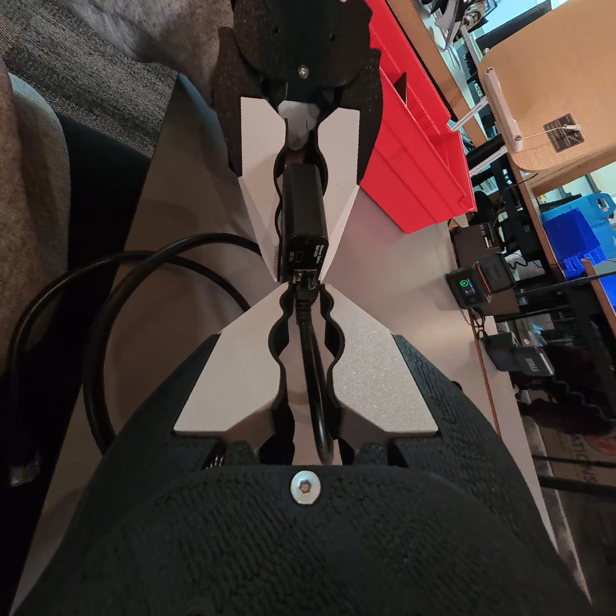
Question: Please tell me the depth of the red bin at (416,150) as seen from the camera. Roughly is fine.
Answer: 0.31 m

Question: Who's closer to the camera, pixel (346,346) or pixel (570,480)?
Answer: pixel (346,346)

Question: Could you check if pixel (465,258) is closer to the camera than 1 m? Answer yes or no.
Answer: yes

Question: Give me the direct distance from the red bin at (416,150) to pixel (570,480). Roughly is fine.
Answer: 2.08 m

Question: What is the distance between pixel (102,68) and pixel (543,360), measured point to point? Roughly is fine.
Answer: 1.47 m

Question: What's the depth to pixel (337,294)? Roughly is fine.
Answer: 0.12 m

